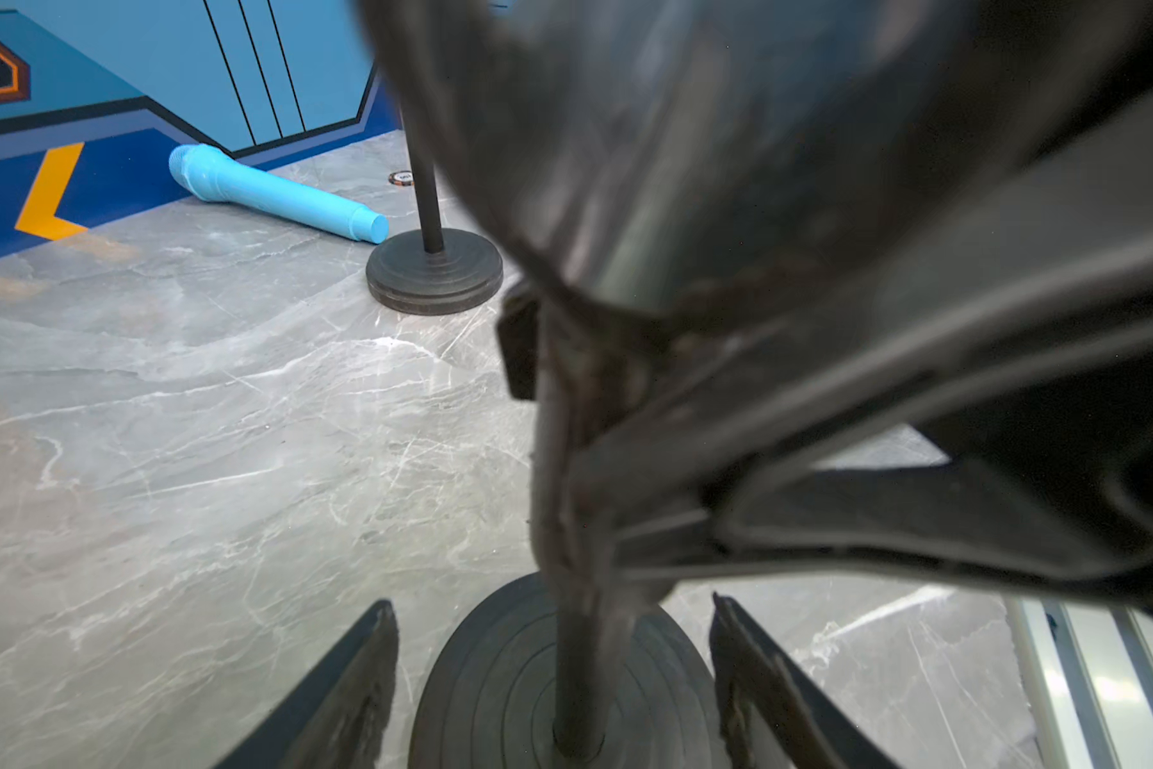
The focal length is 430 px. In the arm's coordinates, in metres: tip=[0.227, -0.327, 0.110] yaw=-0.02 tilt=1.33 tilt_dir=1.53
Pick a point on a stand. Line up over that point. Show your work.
Stand: pixel (487, 700)
Where the gripper would land: (538, 731)
Error right in the picture ≈ -0.019 m
Error up in the picture ≈ 0.009 m
Picture right, in the arm's axes = (cos(yaw), sin(yaw)) = (cos(-0.02), sin(-0.02)) = (1.000, -0.020)
Picture up, in the arm's axes = (-sin(yaw), cos(yaw)) = (0.020, 1.000)
Move = error right × picture right + error up × picture up = -0.019 × (1.000, -0.020) + 0.009 × (0.020, 1.000) = (-0.019, 0.009) m
Target = tip + move = (0.227, -0.327) + (-0.019, 0.009) = (0.208, -0.318) m
Length of the move = √((-0.019)² + 0.009²) = 0.021 m
Lined up to begin with (within 0.02 m)? 0.021 ≥ 0.02, so no
